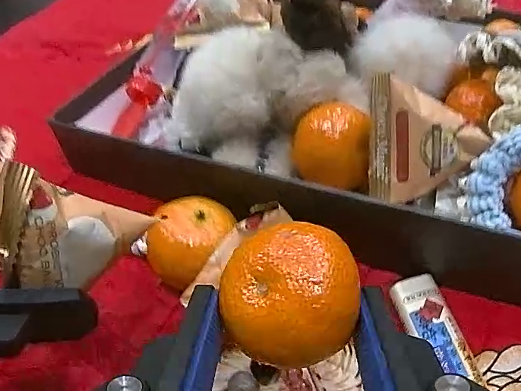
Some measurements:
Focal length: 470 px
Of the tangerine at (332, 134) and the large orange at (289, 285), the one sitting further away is the tangerine.
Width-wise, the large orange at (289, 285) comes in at 3.4 cm.
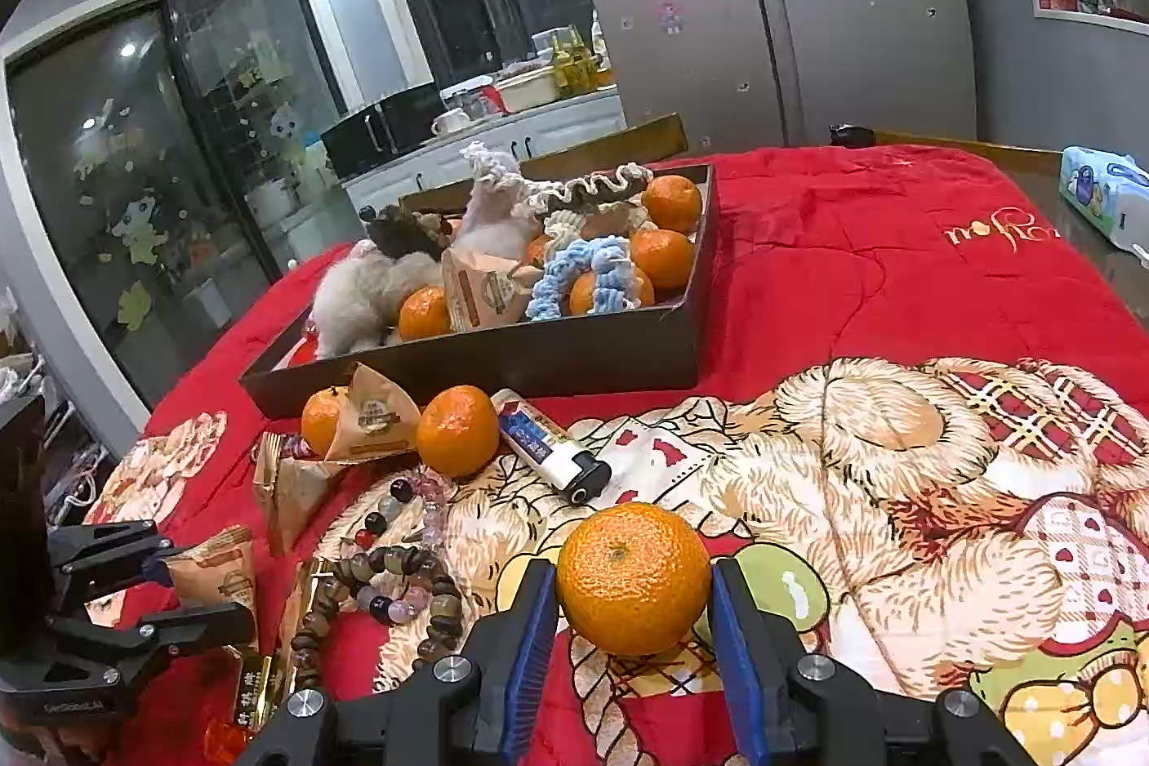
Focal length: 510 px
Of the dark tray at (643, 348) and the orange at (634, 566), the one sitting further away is the dark tray.
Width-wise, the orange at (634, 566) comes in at 3.6 cm.
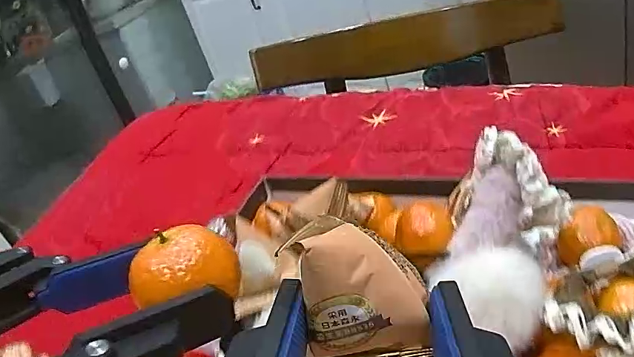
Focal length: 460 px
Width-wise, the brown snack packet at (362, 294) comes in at 3.1 cm.
